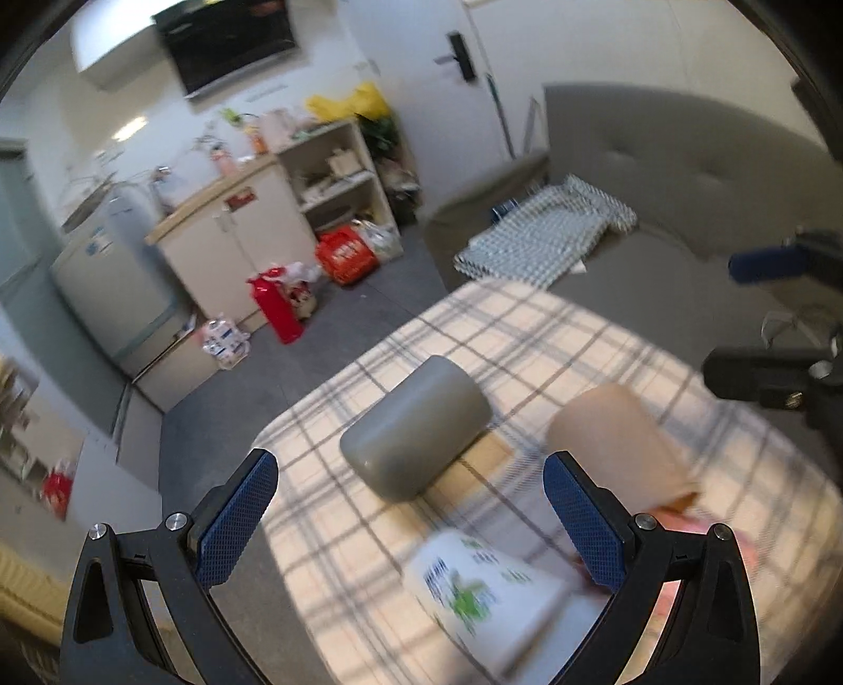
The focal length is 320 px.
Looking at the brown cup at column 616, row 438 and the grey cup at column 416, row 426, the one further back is the grey cup.
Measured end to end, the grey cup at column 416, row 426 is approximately 10.4 cm.
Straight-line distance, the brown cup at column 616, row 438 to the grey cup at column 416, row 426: 12.8 cm.
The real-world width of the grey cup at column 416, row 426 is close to 7.2 cm.
